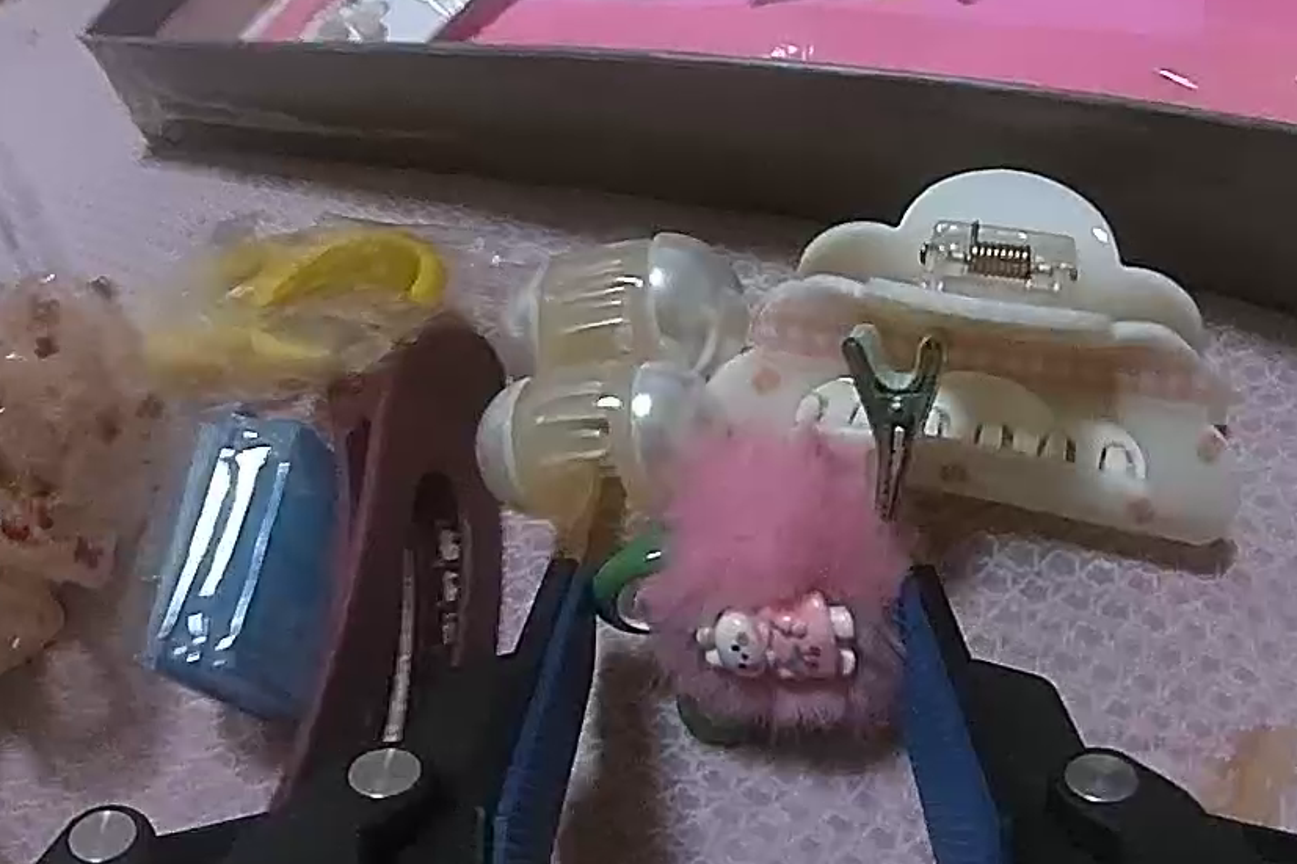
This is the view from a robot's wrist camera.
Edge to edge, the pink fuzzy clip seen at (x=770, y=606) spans 3 centimeters.
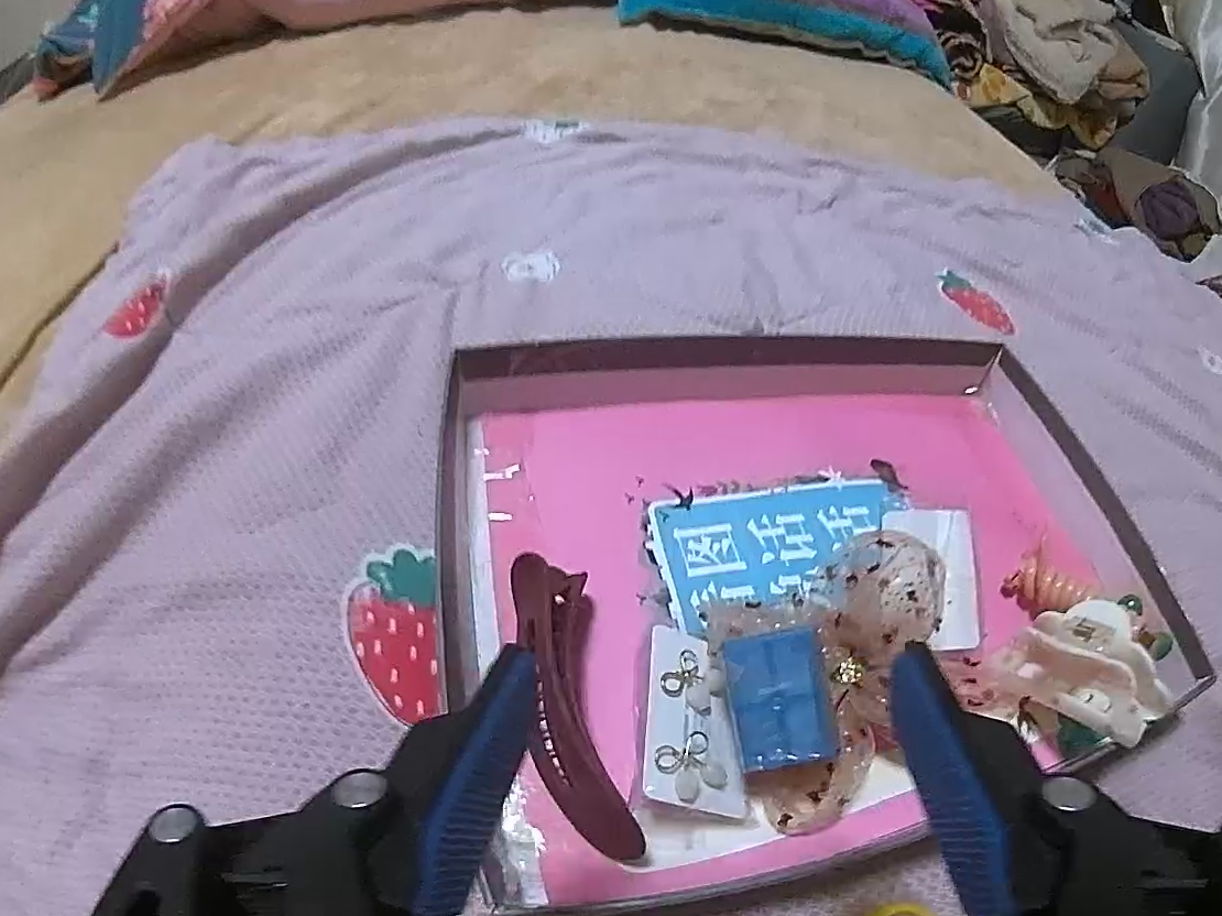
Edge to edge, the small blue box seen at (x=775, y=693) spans 3 centimeters.
